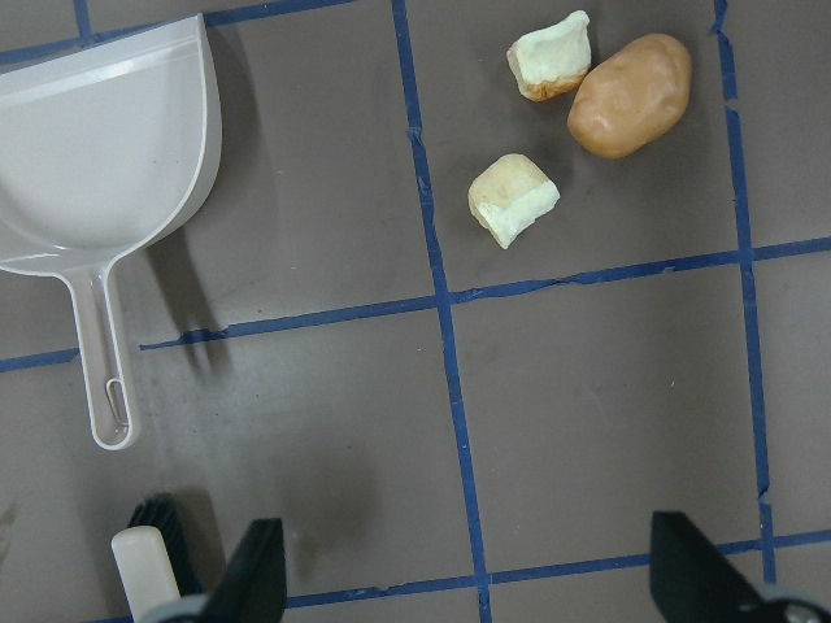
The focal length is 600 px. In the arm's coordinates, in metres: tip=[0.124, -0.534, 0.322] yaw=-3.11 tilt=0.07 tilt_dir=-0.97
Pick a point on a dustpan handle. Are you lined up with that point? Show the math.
Dustpan handle: at (96, 308)
Spot straight below the gripper: (449, 361)
Offset right in the image ≈ -0.246 m
Offset up in the image ≈ 0.051 m
Image right, in the arm's axes = (cos(yaw), sin(yaw)) = (cos(-3.11), sin(-3.11)) = (-1.000, -0.032)
Image up, in the arm's axes = (-sin(yaw), cos(yaw)) = (0.032, -1.000)
Move = offset right · image right + offset up · image up = -0.246 · (-1.000, -0.032) + 0.051 · (0.032, -1.000) = (0.248, -0.043) m
Target = tip + move = (0.124, -0.534) + (0.248, -0.043) = (0.372, -0.577) m
Length of the move = √(0.248² + (-0.043)²) = 0.252 m
Lined up (within 0.02 m)? 0.252 ≥ 0.02, so no
